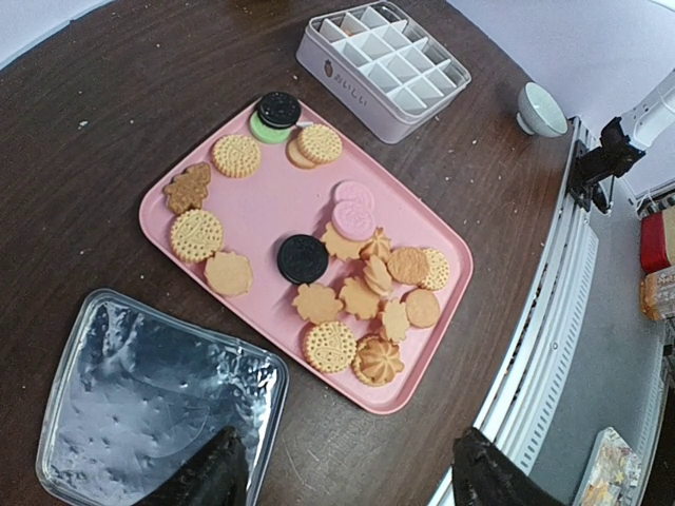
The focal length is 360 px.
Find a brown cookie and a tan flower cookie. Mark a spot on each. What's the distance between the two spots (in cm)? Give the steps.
Brown cookie: at (317, 305), depth ≈ 30.5 cm
Tan flower cookie: at (362, 303), depth ≈ 31.9 cm
Difference in the image plane ≈ 3.9 cm
Depth difference = 31.9 - 30.5 = 1.4 cm
Distance = √(difference in the image plane² + depth difference²) = √(3.9² + 1.4²) = 4.1 cm
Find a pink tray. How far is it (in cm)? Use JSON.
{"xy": [285, 200], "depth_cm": 33.7}
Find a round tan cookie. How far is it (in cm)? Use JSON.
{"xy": [195, 229], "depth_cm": 28.6}
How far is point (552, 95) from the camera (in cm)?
68.6
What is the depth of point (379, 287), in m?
0.324
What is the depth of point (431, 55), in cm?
43.6
